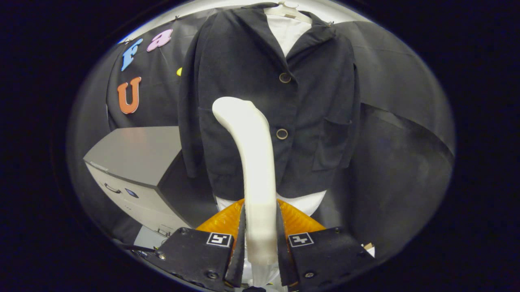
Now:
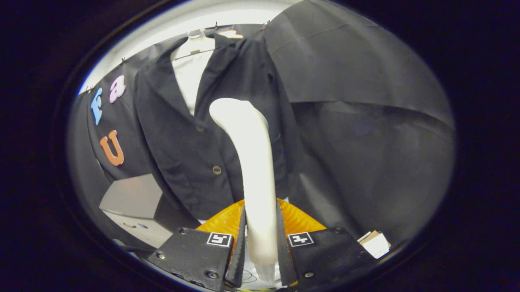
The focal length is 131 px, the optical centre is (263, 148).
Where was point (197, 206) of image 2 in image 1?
[229, 179]
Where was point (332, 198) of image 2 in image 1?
[345, 203]
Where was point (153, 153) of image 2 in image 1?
[200, 91]
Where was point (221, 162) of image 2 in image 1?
[291, 126]
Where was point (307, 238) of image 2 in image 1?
on the gripper
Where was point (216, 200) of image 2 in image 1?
hidden
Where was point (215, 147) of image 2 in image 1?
[294, 108]
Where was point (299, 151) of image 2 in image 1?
[354, 145]
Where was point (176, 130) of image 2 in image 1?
[253, 71]
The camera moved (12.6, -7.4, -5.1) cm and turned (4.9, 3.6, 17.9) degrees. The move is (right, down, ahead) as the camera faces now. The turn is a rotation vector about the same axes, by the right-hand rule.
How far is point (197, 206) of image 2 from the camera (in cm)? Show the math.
Match in image 1: (229, 179)
Lens distortion: too large to triangulate
Depth: about 30.2 cm
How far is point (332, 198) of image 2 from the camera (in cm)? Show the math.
Match in image 1: (345, 203)
Lens distortion: too large to triangulate
Depth: about 62.2 cm
